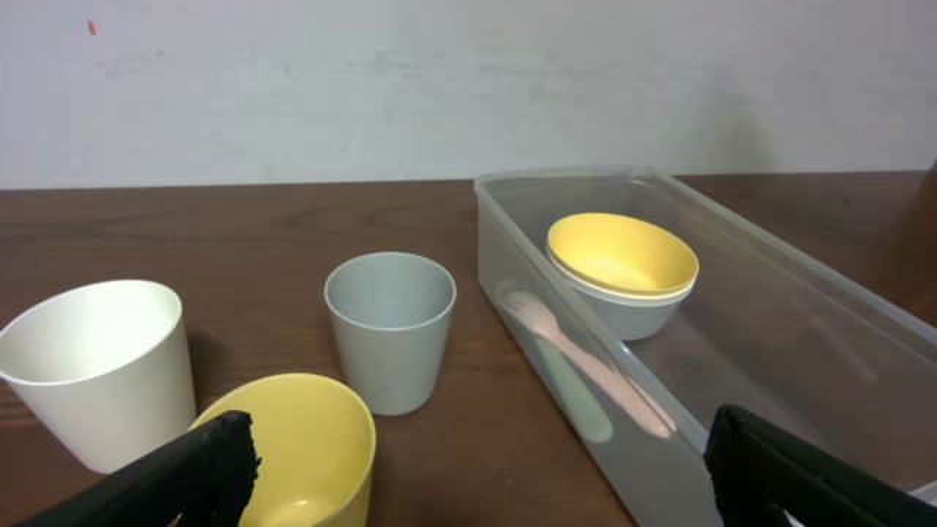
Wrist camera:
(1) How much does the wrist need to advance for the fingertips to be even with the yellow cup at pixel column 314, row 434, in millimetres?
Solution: Roughly 101 millimetres ahead of the tips.
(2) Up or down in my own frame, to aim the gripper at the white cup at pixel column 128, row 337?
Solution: In the gripper's own frame, the vertical direction toward the white cup at pixel column 128, row 337 is down.
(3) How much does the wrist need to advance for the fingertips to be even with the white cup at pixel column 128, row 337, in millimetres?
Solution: Roughly 158 millimetres ahead of the tips.
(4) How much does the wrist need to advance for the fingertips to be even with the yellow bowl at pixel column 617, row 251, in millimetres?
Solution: Roughly 316 millimetres ahead of the tips.
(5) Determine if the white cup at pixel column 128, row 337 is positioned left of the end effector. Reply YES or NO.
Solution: YES.
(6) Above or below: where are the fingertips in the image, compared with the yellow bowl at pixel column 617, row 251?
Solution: The fingertips appear below the yellow bowl at pixel column 617, row 251 in the image.
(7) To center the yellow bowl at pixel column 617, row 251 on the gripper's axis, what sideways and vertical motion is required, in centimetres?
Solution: Move the gripper 13.0 centimetres right and 10.4 centimetres down.
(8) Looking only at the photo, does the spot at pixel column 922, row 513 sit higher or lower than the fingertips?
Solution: The spot at pixel column 922, row 513 is lower in the photo.
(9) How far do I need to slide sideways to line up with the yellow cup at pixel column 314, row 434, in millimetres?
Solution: Roughly 77 millimetres left.
